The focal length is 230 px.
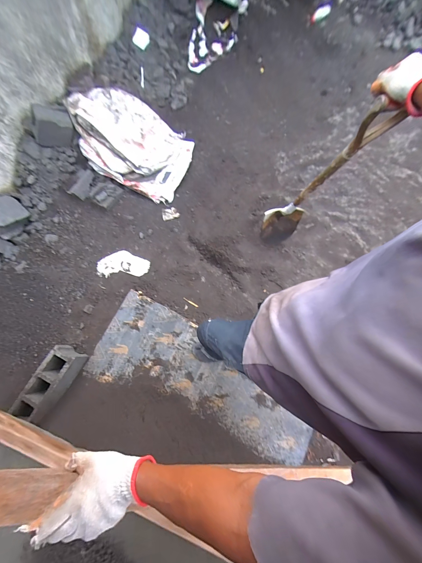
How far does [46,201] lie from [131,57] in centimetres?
135.2

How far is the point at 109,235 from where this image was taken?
1459mm

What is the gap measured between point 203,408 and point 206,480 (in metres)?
0.980

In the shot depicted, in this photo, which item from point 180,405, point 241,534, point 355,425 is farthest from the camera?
point 180,405

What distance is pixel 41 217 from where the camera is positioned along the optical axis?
4.546 ft

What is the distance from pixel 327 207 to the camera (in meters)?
1.508

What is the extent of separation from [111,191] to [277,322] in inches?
55.68

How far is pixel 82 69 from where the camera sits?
61.76 inches

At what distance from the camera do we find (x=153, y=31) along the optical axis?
6.059 feet

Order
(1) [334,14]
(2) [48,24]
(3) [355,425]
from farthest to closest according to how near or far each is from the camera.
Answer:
(1) [334,14] → (2) [48,24] → (3) [355,425]

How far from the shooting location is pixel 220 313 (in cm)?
136.8

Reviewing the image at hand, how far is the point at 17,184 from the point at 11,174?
5.5cm

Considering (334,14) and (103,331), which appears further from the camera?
(334,14)

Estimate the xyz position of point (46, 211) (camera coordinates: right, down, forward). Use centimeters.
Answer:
(-103.8, -43.3, 140.1)

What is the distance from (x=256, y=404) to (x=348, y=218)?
1.264 metres

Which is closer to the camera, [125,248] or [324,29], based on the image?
[125,248]

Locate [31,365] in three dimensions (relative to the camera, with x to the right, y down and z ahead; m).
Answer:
(-0.944, 0.445, 1.134)

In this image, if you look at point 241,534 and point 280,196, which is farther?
point 280,196

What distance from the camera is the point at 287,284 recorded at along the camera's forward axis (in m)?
1.420

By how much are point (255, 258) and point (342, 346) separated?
1.258 metres

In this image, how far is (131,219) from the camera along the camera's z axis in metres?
1.491

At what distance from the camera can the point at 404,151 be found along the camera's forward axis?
1.595m

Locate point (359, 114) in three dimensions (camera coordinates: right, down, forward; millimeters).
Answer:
(1028, -1151, 1663)
